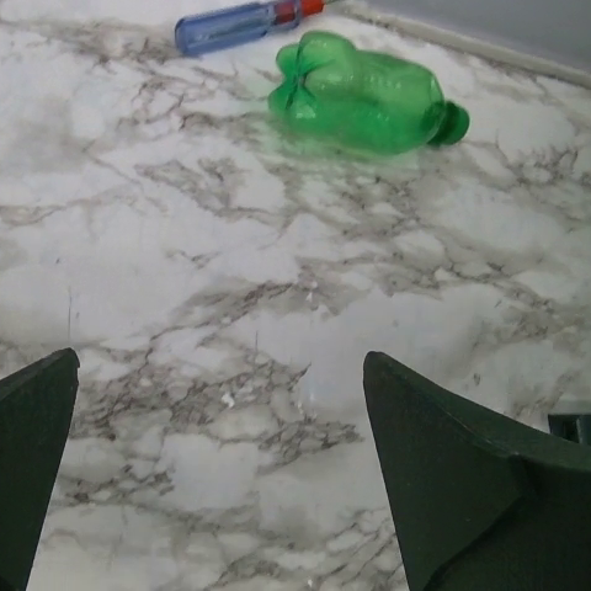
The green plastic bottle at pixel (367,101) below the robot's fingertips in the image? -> No.
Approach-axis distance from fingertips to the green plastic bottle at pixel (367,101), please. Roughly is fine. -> I'd say 21 centimeters.
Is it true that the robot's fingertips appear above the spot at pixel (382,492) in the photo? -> Yes.
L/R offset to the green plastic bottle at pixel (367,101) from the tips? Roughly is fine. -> My estimate is 9 centimeters right.
